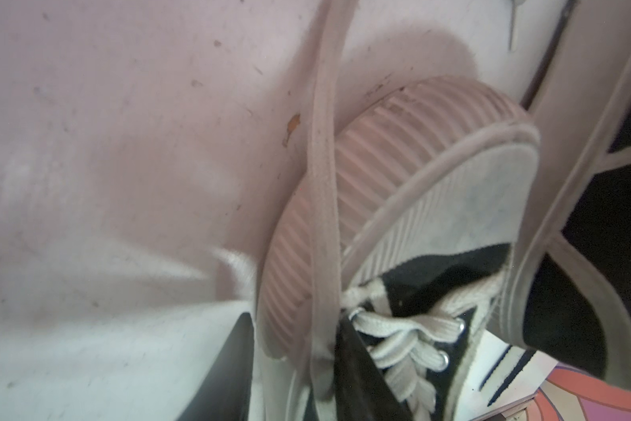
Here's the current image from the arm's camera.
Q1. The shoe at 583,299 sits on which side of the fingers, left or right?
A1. right

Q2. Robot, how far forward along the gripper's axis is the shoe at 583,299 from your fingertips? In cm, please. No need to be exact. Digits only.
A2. 1

